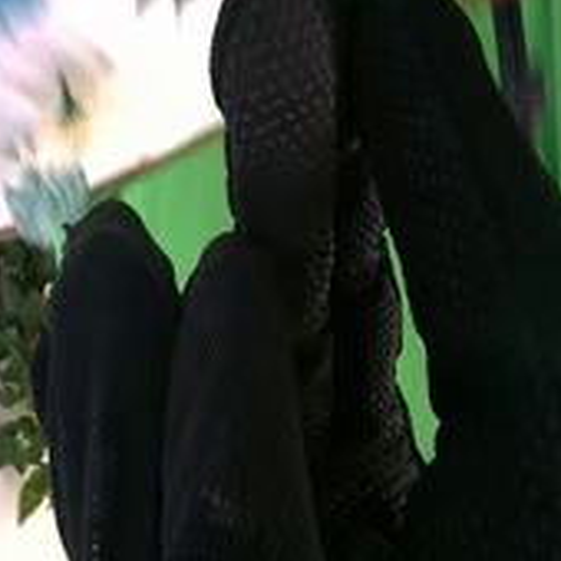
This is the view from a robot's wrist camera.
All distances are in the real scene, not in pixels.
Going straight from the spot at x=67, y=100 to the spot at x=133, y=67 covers 0.032 meters.
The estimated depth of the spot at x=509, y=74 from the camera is 0.358 meters.
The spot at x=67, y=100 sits 0.171 meters from the camera.
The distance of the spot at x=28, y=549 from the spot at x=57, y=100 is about 2.851 meters.
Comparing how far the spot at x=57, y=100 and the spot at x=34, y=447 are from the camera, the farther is the spot at x=34, y=447.
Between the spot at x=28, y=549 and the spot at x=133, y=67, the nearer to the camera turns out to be the spot at x=133, y=67.
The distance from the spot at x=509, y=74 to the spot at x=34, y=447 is 2.785 meters.
